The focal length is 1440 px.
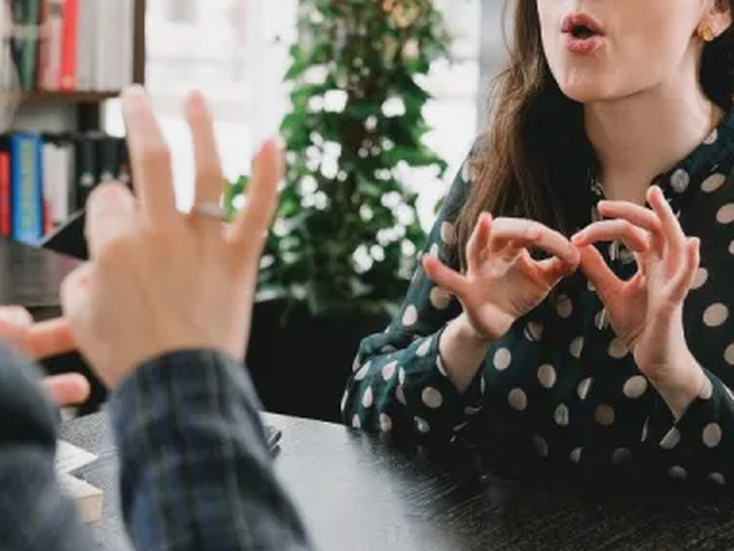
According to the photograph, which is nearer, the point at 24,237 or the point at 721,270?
the point at 721,270

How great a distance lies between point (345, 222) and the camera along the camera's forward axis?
3786 millimetres

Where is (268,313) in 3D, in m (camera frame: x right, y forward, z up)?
(-0.27, 3.88, -0.10)

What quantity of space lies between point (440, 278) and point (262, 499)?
34.4 inches

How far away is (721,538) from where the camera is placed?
1378 mm

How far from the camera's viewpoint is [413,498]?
56.9 inches

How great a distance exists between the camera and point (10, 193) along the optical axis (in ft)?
13.2

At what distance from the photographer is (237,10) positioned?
475 centimetres

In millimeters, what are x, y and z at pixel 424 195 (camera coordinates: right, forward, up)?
(188, 4702, 260)

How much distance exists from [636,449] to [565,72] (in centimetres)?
48

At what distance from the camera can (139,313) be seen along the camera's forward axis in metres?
0.74

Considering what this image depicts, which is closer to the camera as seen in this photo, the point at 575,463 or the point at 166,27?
the point at 575,463

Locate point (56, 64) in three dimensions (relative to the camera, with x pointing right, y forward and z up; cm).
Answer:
(-87, 402, 60)

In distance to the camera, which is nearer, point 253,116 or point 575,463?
point 575,463

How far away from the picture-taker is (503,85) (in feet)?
6.71

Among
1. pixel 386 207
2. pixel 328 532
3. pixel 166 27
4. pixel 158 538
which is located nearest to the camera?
pixel 158 538

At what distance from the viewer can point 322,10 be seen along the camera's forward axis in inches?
147

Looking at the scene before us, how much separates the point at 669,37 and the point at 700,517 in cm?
68

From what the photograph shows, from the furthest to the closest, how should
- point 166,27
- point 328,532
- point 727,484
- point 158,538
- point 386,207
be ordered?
1. point 166,27
2. point 386,207
3. point 727,484
4. point 328,532
5. point 158,538

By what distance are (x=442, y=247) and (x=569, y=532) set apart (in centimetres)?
69

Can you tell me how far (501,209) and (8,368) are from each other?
4.71ft

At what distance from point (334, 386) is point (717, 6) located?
213cm

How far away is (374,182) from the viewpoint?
381 centimetres
